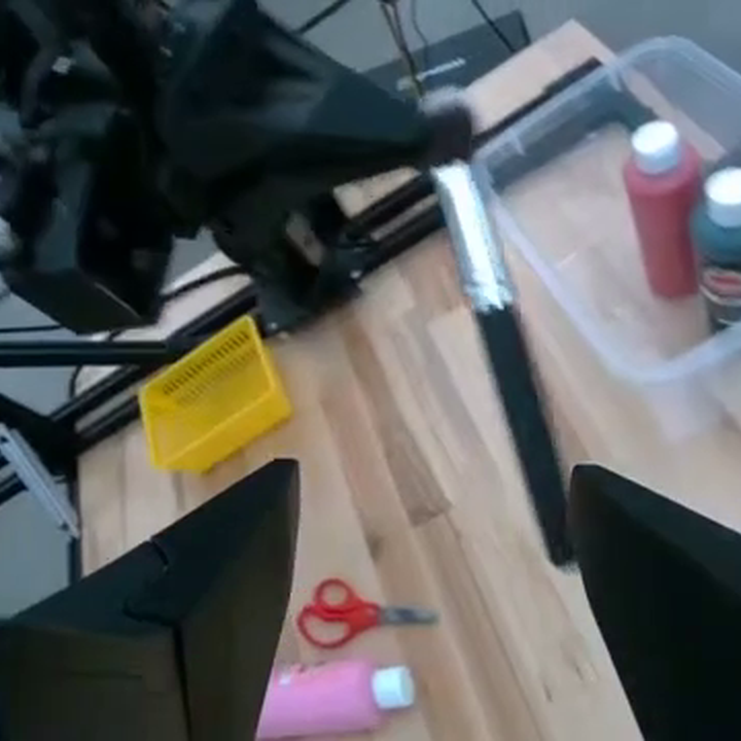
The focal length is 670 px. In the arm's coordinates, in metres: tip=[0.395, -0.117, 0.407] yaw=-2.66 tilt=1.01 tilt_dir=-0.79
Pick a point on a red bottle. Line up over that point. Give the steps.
Red bottle: at (663, 167)
Spot straight below the gripper: (676, 732)
Offset right in the picture ≈ 0.081 m
Offset up in the picture ≈ 0.319 m
Picture right, in the arm's axes = (cos(yaw), sin(yaw)) = (cos(-2.66), sin(-2.66)) = (-0.886, -0.463)
Picture up, in the arm's axes = (-sin(yaw), cos(yaw)) = (0.463, -0.886)
Move = offset right × picture right + offset up × picture up = 0.081 × (-0.886, -0.463) + 0.319 × (0.463, -0.886) = (0.076, -0.320) m
New position = tip + move = (0.395, -0.117) + (0.076, -0.320) = (0.471, -0.437) m
Length of the move = √(0.076² + (-0.320)²) = 0.329 m
Lined up already (within 0.02 m)? 0.329 ≥ 0.02, so no
